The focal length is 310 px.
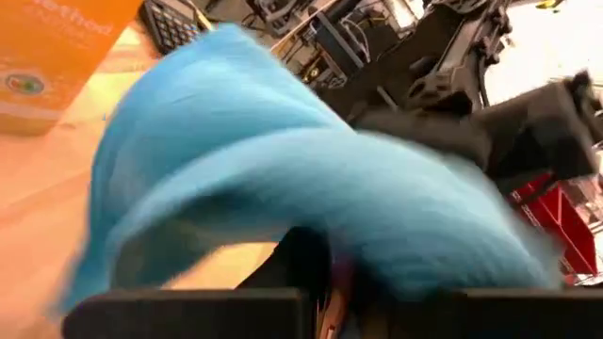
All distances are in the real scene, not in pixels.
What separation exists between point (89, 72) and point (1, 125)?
0.242 ft

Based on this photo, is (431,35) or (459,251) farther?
(431,35)

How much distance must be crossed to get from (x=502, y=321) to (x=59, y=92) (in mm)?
292

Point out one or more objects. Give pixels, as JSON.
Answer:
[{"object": "microfiber cloth", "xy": [311, 188]}]

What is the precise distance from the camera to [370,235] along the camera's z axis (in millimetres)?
63

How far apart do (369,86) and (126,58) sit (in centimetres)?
38.4

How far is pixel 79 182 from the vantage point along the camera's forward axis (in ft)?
0.861

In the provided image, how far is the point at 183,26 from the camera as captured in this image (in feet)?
1.927

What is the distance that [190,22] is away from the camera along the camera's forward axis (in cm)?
61.5

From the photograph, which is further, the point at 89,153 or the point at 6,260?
the point at 89,153

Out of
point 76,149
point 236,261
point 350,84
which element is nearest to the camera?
point 76,149

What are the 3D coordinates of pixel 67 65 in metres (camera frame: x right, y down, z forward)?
(-0.167, -0.075, 0.212)

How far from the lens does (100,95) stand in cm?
35.1

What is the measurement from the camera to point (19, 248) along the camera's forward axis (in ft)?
0.652

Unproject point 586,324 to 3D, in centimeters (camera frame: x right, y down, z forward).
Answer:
(3.3, 1.8, 3.5)

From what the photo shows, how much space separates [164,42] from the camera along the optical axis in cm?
52.2

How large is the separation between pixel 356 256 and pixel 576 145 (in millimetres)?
219

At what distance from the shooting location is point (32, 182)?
0.758 ft
